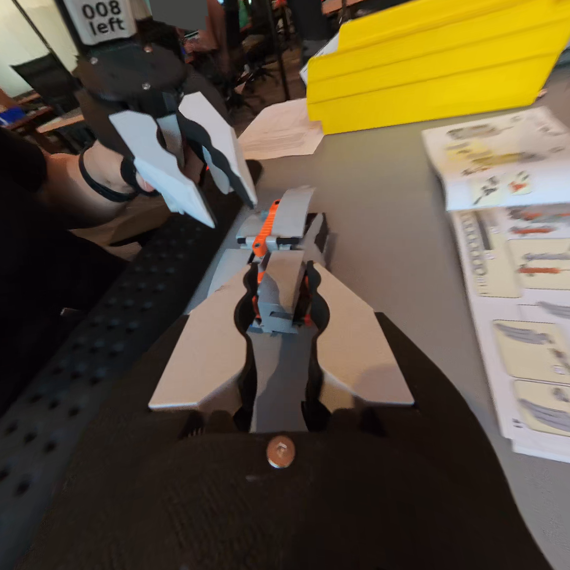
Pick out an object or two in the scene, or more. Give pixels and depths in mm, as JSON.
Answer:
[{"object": "yellow bin", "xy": [432, 77], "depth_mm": 301}]

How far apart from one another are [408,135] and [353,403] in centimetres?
38.9

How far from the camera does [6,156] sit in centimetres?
27.8

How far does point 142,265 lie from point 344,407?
27.0cm

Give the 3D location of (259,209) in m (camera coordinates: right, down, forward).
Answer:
(-0.034, -0.098, 0.312)

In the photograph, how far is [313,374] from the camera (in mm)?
77

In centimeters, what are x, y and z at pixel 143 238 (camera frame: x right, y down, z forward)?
(-33.5, -11.1, 56.6)

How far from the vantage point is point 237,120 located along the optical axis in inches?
117.54

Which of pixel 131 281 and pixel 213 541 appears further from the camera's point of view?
pixel 131 281

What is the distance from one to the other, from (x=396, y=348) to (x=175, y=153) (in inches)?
9.12

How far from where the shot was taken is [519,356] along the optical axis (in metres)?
0.14

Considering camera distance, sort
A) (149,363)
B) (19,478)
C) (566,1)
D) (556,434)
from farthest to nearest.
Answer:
(566,1), (19,478), (556,434), (149,363)

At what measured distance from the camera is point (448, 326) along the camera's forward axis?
160 mm

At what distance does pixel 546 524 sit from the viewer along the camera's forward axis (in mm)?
100

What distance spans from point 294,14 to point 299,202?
2201mm

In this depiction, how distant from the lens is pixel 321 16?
1.42 meters

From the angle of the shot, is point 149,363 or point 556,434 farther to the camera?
point 556,434

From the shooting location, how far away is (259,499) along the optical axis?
1.72 inches
